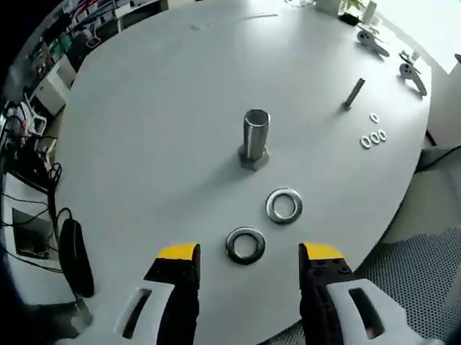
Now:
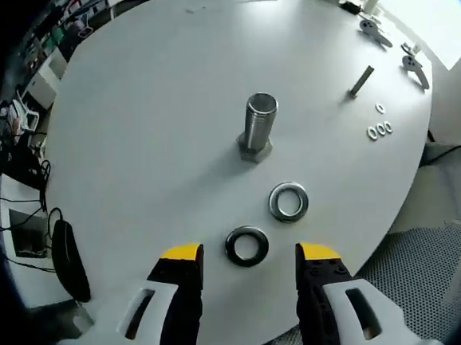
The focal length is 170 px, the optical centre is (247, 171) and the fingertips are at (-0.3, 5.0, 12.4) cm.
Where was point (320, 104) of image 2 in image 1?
[317, 115]
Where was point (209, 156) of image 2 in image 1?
[212, 165]
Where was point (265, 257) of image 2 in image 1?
[261, 256]
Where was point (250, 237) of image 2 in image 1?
[249, 238]
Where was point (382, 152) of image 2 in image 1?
[375, 160]
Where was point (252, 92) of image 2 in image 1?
[248, 108]
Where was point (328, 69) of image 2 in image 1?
[325, 82]
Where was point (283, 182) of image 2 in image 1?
[279, 188]
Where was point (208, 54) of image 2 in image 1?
[211, 70]
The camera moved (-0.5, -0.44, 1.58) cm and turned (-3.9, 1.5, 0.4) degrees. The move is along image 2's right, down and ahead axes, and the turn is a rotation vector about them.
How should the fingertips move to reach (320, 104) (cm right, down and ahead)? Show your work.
In image 1: (317, 115)
Lens distortion: too large to triangulate
Estimated depth ≈ 18.0 cm
Right of the camera ≈ 8.7 cm
Down from the camera ≈ -8.0 cm
From the fingertips = (right, down, depth) − fingertips = (8.7, -8.0, 18.0) − (-0.3, 5.0, 12.4) = (9.0, -13.0, 5.6) cm
If I closed now, would that point be between the fingertips? no
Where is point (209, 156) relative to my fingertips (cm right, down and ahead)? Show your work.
In image 1: (212, 165)
Lens distortion: small
Without the rotation = (212, 165) rotated by (3.9, -1.5, -0.4) degrees = (207, 154)
Parallax in x = 207 − 209 = -2 px, too small to triangulate
Estimated depth ≈ 15.4 cm
Right of the camera ≈ -3.6 cm
Down from the camera ≈ -1.4 cm
From the fingertips = (right, down, depth) − fingertips = (-3.6, -1.4, 15.4) − (-0.3, 5.0, 12.4) = (-3.3, -6.4, 3.0) cm
If I closed now, would that point be between the fingertips? no
